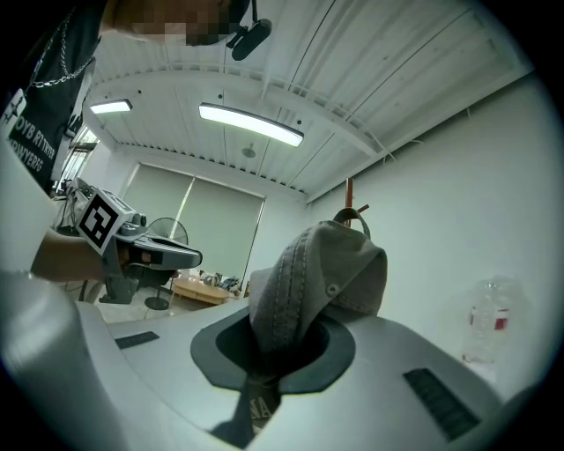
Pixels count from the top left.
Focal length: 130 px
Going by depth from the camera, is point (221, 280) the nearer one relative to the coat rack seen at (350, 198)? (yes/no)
No.
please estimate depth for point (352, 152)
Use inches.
63.6 inches.
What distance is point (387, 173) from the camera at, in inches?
52.7 inches.
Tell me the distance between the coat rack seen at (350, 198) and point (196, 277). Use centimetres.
284.9 centimetres.
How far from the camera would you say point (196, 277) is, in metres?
2.278 metres.
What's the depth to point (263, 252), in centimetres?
275.4 centimetres.
